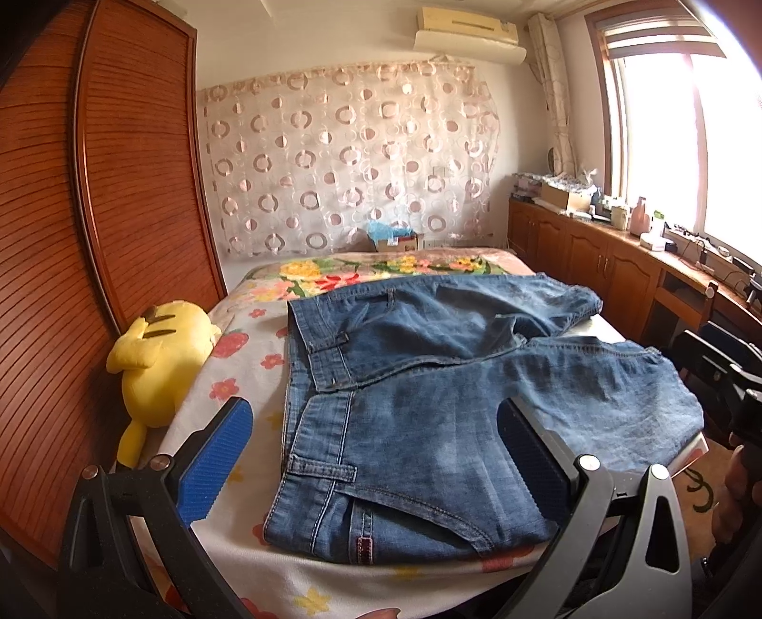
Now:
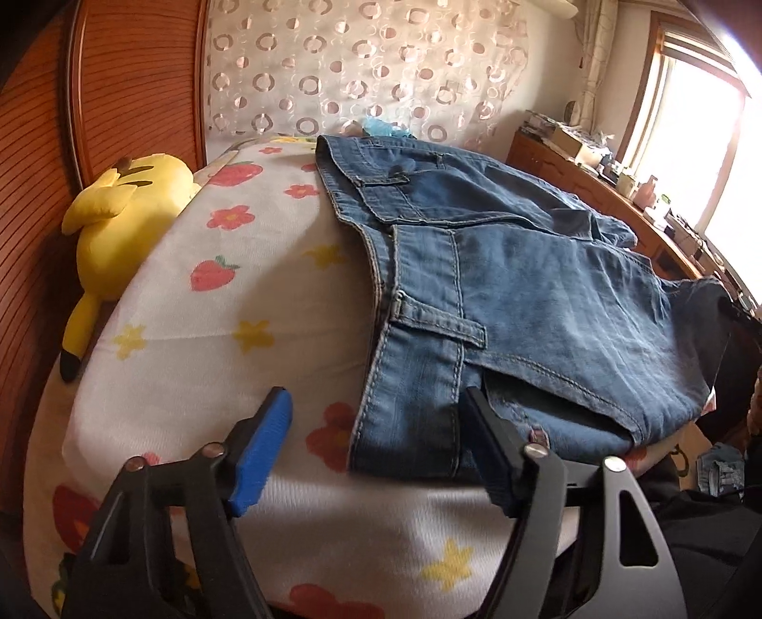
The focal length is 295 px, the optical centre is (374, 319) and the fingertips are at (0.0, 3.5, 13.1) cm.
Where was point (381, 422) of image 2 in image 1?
[278, 522]
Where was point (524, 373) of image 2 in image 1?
[377, 498]
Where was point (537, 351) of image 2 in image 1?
[396, 482]
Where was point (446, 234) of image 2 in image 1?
[346, 399]
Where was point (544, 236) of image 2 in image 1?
[446, 373]
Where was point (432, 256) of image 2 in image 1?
[327, 422]
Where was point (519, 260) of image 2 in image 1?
[411, 406]
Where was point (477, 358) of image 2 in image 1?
[342, 489]
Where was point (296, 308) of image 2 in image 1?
[257, 458]
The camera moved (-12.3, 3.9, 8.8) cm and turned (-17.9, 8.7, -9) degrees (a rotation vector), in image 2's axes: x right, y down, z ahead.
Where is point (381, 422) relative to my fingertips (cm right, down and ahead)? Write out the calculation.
Match in image 1: (278, 522)
Lens distortion: too large to triangulate
Estimated depth ≈ 10.8 cm
Right of the camera = (x - centre x) × depth / focal length = (381 - 374) × 10.8 / 295 = 0.3 cm
Down from the camera = (y - centre y) × depth / focal length = (422 - 319) × 10.8 / 295 = 3.8 cm
Offset = (right, down, depth) - fingertips = (0.3, 3.8, 10.8) - (0.0, 3.5, 13.1) = (0.3, 0.3, -2.3) cm
Is that point where the fingertips would close? yes
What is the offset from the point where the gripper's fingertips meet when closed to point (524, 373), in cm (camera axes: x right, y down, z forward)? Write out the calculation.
Match in image 1: (377, 498)
Lens distortion: too large to triangulate
Estimated depth ≈ 13.6 cm
Right of the camera ≈ 7.7 cm
Down from the camera ≈ 2.8 cm
Offset = (right, down, depth) - fingertips = (7.7, 2.8, 13.6) - (0.0, 3.5, 13.1) = (7.7, -0.7, 0.5) cm
Is that point where the fingertips would close? no
